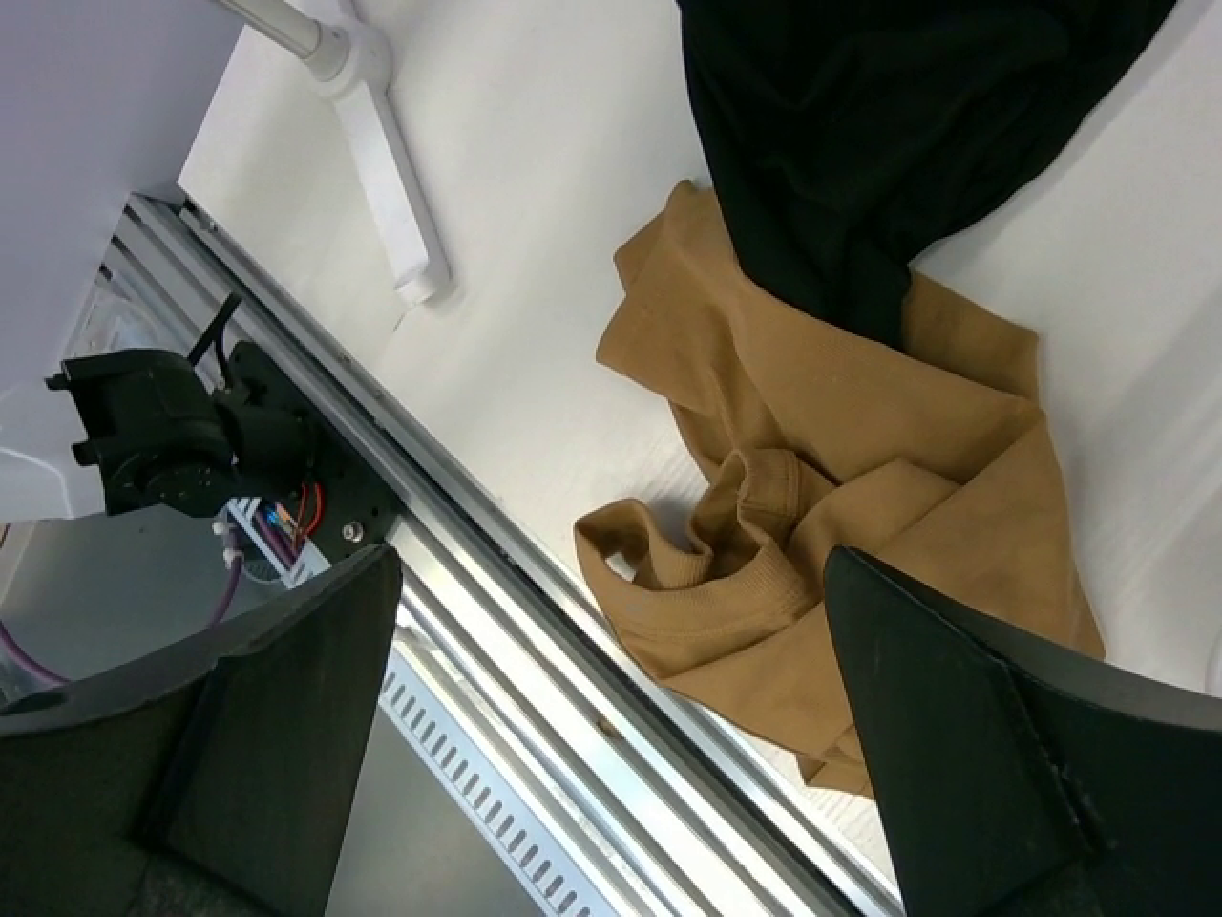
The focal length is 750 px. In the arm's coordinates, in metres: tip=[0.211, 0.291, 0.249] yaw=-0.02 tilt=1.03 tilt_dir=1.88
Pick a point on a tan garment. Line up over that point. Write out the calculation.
Tan garment: pixel (829, 440)
Where the gripper would land: (852, 538)
Offset right in the image ≈ 0.001 m
Offset up in the image ≈ 0.042 m
Image right, in the arm's axes = (cos(yaw), sin(yaw)) = (cos(-0.02), sin(-0.02)) = (1.000, -0.020)
Image up, in the arm's axes = (-sin(yaw), cos(yaw)) = (0.020, 1.000)
Move = offset right × image right + offset up × image up = 0.001 × (1.000, -0.020) + 0.042 × (0.020, 1.000) = (0.002, 0.042) m
New position = tip + move = (0.211, 0.291) + (0.002, 0.042) = (0.213, 0.333) m
Distance to move = √(0.002² + 0.042²) = 0.042 m
Lined up to begin with (within 0.02 m)? 0.042 ≥ 0.02, so no
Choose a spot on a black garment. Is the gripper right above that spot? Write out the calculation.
Black garment: pixel (867, 125)
Where the gripper would land: (852, 538)
Offset right in the image ≈ 0.024 m
Offset up in the image ≈ 0.175 m
Image right, in the arm's axes = (cos(yaw), sin(yaw)) = (cos(-0.02), sin(-0.02)) = (1.000, -0.020)
Image up, in the arm's axes = (-sin(yaw), cos(yaw)) = (0.020, 1.000)
Move = offset right × image right + offset up × image up = 0.024 × (1.000, -0.020) + 0.175 × (0.020, 1.000) = (0.028, 0.175) m
New position = tip + move = (0.211, 0.291) + (0.028, 0.175) = (0.239, 0.466) m
Distance to move = √(0.028² + 0.175²) = 0.177 m
Lined up (within 0.02 m)? 0.177 ≥ 0.02, so no
